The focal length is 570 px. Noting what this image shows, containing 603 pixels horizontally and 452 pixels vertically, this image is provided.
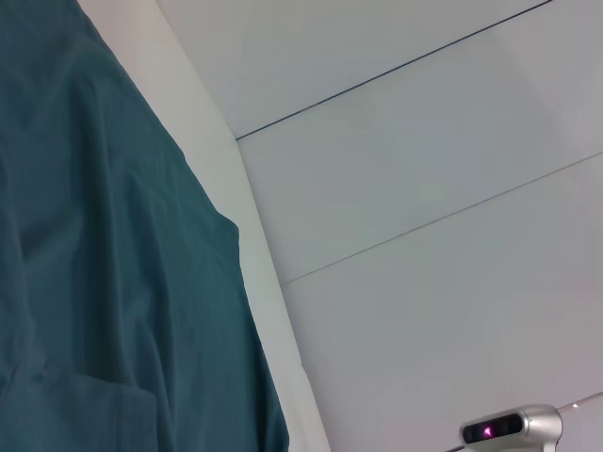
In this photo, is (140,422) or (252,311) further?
(252,311)

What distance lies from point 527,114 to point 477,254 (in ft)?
1.047

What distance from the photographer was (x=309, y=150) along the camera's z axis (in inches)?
48.77

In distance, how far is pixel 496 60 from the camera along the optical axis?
3.963 feet

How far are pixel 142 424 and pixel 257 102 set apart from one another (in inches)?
40.01

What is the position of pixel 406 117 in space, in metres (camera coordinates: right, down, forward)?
(0.233, -0.237, 1.208)

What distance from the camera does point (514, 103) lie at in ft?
3.771

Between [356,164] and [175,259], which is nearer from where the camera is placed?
[175,259]

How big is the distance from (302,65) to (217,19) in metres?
0.212

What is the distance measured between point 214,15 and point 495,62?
58.6cm

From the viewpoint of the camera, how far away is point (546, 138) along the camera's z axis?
1.093 metres

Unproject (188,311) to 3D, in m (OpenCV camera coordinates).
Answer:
(-0.093, 0.071, 0.502)

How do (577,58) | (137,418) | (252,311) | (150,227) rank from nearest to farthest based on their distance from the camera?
(137,418)
(150,227)
(252,311)
(577,58)

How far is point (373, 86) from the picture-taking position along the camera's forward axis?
4.175ft

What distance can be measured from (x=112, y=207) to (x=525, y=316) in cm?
75.6

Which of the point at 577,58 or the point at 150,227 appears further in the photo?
the point at 577,58

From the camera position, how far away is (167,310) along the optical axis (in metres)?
0.430

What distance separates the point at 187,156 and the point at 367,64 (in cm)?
61.9

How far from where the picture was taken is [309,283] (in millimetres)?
1084

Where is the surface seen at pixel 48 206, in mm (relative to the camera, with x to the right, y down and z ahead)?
(-145, -14, 341)

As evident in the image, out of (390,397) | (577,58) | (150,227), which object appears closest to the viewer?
(150,227)

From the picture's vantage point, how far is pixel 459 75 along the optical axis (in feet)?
3.998

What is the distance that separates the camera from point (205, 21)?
1056 mm
